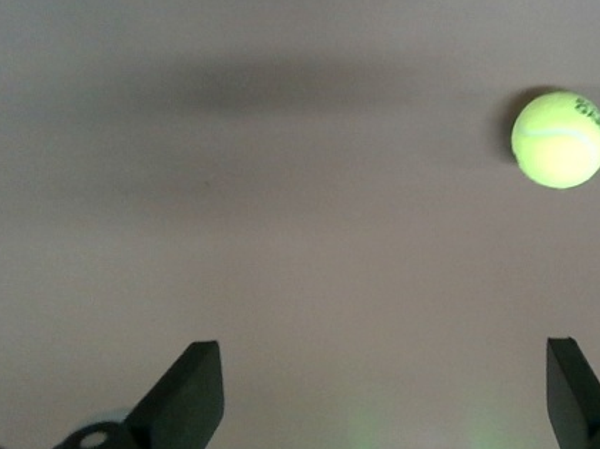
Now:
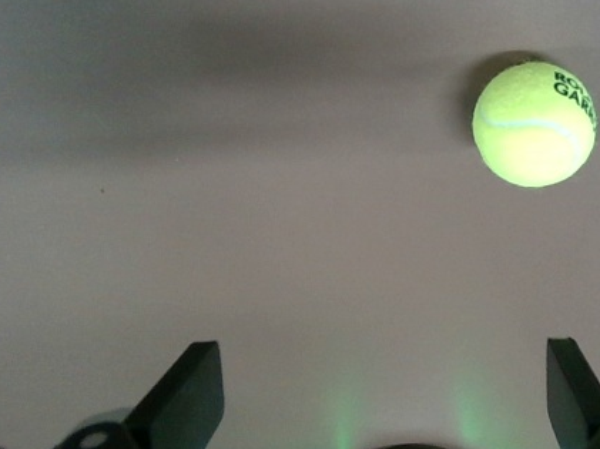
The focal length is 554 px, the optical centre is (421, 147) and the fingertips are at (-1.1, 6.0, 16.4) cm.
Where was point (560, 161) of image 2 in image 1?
[581, 164]
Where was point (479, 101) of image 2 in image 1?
[518, 119]
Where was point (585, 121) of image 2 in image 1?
[599, 134]
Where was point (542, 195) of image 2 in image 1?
[558, 208]
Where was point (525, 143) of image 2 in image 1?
[553, 147]
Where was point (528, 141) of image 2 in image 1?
[555, 146]
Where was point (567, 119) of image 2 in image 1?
[587, 130]
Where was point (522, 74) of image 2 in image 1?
[551, 98]
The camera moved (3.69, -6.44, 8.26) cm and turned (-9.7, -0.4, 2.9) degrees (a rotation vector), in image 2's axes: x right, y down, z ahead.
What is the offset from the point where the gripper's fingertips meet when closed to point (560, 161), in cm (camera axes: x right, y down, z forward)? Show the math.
Same point in image 1: (581, 164)
Lens distortion: small
Without the rotation = (581, 164) rotated by (9.7, 0.4, -2.9) degrees = (585, 61)
Shift in y = 61 - 161 = -100 px
Pixels from centre = 61 - 147 = -86 px
Depth = (focal length * move down - pixels from centre * move ahead) / shift = (554 * (-6.44) - (-86) * 8.26) / (-100) = (-3567.76 - (-710.36)) / (-100) = -2857.4 / (-100) = 28.6 cm
Right of the camera = (x - centre x) * depth / focal length = (560 - 421) * 28.6 / 554 = 7.2 cm
Down from the camera = (y - centre y) * depth / focal length = (161 - 147) * 28.6 / 554 = 0.7 cm
From the fingertips = (right, down, depth) - fingertips = (7.2, 0.7, 28.6) - (-1.1, 6.0, 16.4) = (8.3, -5.3, 12.2) cm
Between the fingers? no
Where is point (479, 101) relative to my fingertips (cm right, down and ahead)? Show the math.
Same point in image 1: (518, 119)
Lens distortion: small
Without the rotation = (518, 119) rotated by (9.7, 0.4, -2.9) degrees = (520, 18)
Shift in y = 18 - 101 = -83 px
Pixels from centre = 18 - 147 = -129 px
Depth = (focal length * move down - pixels from centre * move ahead) / shift = (554 * (-6.44) - (-129) * 8.26) / (-83) = (-3567.76 - (-1065.54)) / (-83) = -2502.22 / (-83) = 30.1 cm
Right of the camera = (x - centre x) * depth / focal length = (479 - 421) * 30.1 / 554 = 3.2 cm
Down from the camera = (y - centre y) * depth / focal length = (101 - 147) * 30.1 / 554 = -2.5 cm
From the fingertips = (right, down, depth) - fingertips = (3.2, -2.5, 30.1) - (-1.1, 6.0, 16.4) = (4.3, -8.5, 13.7) cm
Between the fingers? no
